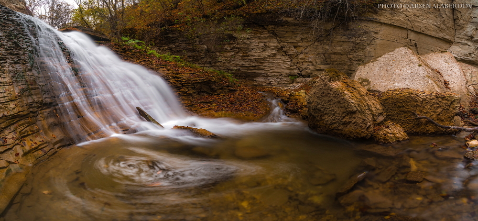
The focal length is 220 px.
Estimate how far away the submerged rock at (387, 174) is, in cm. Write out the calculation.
Edges: (377, 180), (396, 166)
Physical size ≈ 39.8 cm
Size in the image = sqrt((396 - 377)^2 + (180 - 166)^2) = 24 px
Depth = focal length * physical size / size in the image = 220 * 39.8 / 24 = 364.8 cm
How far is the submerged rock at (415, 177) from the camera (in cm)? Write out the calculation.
Edges: (405, 176), (424, 176)
Physical size ≈ 29.5 cm
Size in the image = 424 - 405 = 19 px
Depth = focal length * physical size / size in the image = 220 * 29.5 / 19 = 341.6 cm
